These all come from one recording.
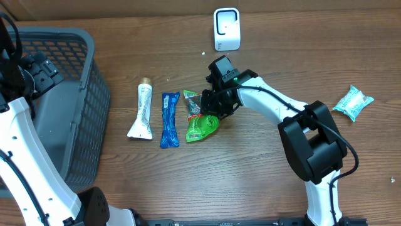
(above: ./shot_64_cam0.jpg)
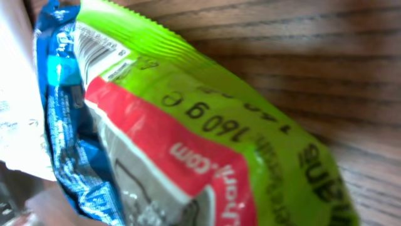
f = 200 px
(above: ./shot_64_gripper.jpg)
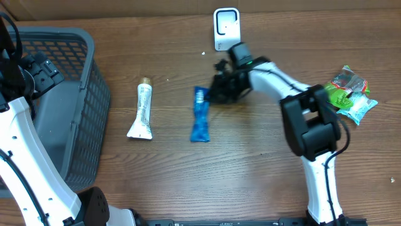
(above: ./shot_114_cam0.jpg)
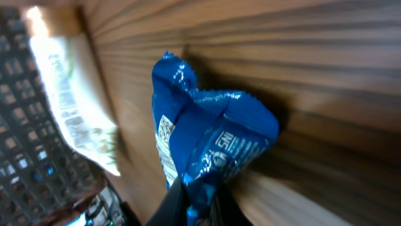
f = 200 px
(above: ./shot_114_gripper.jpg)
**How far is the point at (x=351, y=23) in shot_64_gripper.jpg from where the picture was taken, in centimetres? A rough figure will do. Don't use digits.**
Seven centimetres.

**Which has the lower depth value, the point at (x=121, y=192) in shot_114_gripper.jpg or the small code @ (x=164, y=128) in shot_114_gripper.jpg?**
The small code @ (x=164, y=128) in shot_114_gripper.jpg.

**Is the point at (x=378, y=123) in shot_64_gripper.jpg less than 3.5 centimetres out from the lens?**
No.

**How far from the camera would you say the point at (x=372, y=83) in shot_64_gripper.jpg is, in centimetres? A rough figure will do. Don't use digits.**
Seven centimetres.

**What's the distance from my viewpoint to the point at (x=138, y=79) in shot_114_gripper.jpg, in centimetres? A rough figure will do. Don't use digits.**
Sixteen centimetres.

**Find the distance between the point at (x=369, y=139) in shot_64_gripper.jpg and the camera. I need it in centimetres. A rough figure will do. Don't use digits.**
Seven centimetres.

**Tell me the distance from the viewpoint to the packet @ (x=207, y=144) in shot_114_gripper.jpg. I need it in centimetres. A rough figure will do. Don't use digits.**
Seven centimetres.

